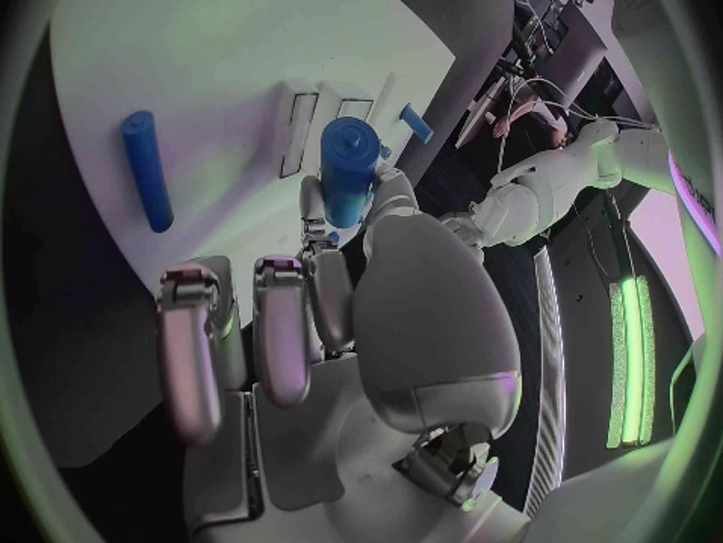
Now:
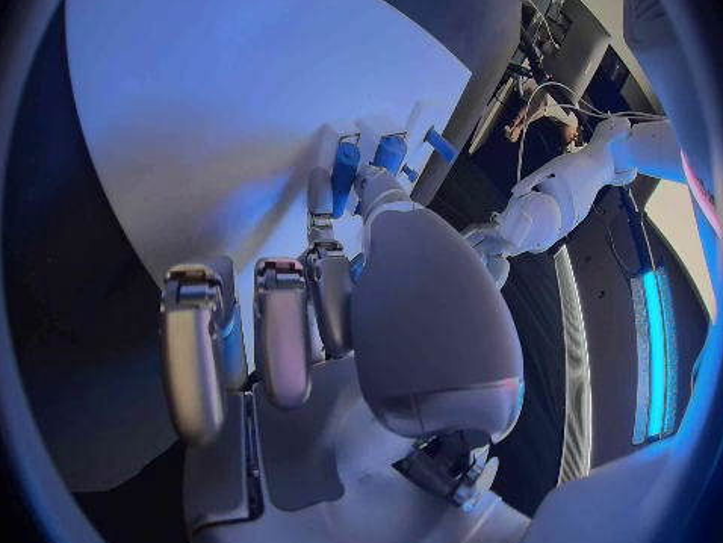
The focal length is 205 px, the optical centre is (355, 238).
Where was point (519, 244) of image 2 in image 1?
[493, 234]
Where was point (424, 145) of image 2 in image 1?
[400, 124]
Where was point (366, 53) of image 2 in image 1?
[329, 13]
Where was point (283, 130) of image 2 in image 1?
[236, 84]
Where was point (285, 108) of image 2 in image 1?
[238, 61]
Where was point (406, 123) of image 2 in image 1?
[377, 94]
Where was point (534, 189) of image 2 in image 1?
[513, 181]
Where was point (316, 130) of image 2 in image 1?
[273, 88]
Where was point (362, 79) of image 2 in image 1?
[324, 39]
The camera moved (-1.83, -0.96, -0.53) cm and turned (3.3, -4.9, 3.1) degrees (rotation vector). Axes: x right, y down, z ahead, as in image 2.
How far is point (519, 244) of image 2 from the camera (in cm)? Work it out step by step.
Match in image 1: (493, 234)
Lens distortion: too large to triangulate
Depth ≈ 26.1 cm
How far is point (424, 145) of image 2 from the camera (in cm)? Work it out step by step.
Match in image 1: (400, 124)
Lens distortion: too large to triangulate
Depth ≈ 26.4 cm
